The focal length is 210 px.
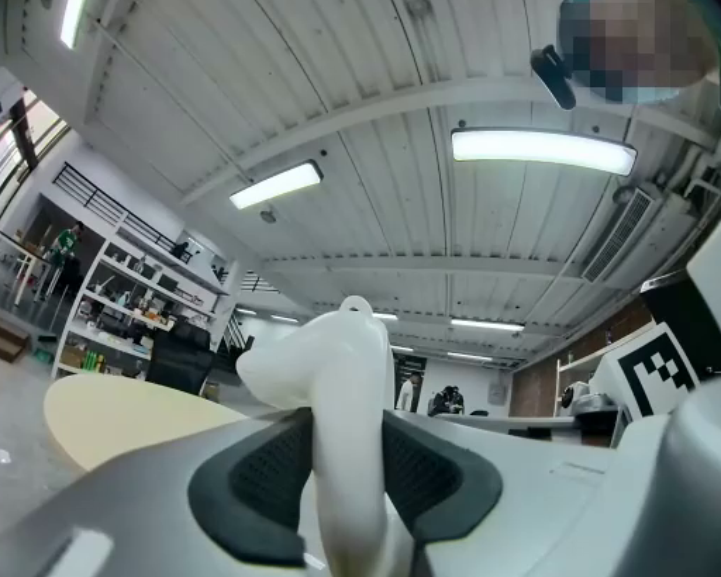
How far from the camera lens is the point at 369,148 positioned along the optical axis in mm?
1637

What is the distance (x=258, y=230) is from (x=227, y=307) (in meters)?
1.349

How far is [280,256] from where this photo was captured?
12.337 feet

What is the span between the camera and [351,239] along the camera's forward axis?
287.5cm

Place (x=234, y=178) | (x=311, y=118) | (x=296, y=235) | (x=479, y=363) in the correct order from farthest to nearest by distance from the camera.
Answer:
(x=479, y=363)
(x=296, y=235)
(x=234, y=178)
(x=311, y=118)

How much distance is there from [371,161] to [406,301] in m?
2.919

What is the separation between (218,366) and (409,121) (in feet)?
20.046

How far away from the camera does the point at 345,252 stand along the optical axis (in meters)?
3.178

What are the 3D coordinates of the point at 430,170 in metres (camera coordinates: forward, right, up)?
(1.702, 0.608, 1.016)

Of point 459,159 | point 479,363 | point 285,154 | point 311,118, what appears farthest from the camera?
point 479,363

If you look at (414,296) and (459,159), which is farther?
(414,296)

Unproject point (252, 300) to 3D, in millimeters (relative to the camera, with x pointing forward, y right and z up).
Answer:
(4956, -2727, -275)

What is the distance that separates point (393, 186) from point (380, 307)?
3.203 meters

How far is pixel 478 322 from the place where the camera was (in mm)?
3254

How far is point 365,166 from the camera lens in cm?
181.7

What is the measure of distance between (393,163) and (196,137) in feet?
6.731

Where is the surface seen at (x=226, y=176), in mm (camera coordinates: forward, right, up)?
(1886, -1398, 1234)

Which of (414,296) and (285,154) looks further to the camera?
(414,296)

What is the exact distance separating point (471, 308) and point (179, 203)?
515.9cm

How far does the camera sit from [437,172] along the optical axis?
1697mm

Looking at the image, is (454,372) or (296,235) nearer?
(296,235)

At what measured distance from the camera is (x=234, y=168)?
177.9 cm

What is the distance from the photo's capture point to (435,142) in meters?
1.458
